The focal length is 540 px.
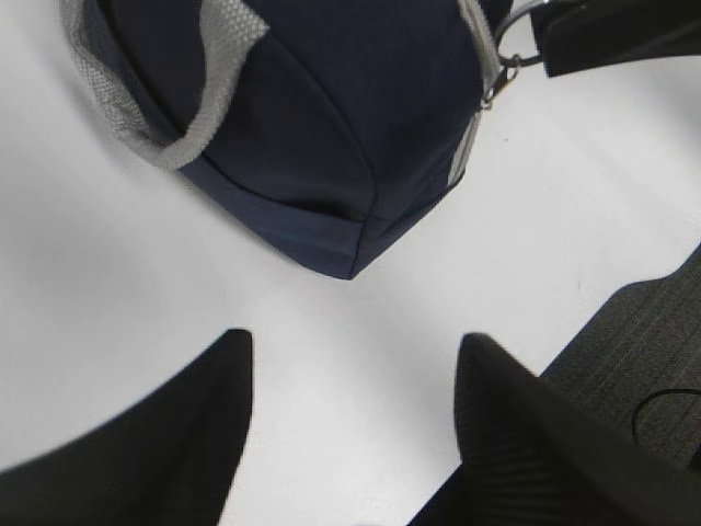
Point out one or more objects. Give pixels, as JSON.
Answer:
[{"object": "grey strap handle", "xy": [214, 78]}]

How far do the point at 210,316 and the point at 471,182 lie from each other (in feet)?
0.562

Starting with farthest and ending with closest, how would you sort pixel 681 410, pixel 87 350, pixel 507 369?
pixel 681 410 > pixel 87 350 > pixel 507 369

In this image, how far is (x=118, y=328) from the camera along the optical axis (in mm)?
263

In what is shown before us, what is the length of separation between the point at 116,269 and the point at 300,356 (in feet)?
0.334

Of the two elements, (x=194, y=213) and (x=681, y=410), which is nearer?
(x=194, y=213)

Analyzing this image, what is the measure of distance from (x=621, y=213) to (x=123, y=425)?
13.46 inches

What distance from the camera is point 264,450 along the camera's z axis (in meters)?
0.270

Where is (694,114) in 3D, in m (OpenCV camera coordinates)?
(0.234, -0.089, 0.371)

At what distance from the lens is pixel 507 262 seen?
32.3cm

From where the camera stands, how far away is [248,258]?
285 mm

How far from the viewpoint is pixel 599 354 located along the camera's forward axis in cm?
106.0

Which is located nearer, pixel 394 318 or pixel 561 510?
pixel 561 510

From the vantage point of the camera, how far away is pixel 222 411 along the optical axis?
0.095m

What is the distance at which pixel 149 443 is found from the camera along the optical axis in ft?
0.235

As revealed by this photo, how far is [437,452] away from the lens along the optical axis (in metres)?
0.290

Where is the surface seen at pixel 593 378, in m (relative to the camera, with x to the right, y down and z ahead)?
(0.468, 0.257, 1.049)
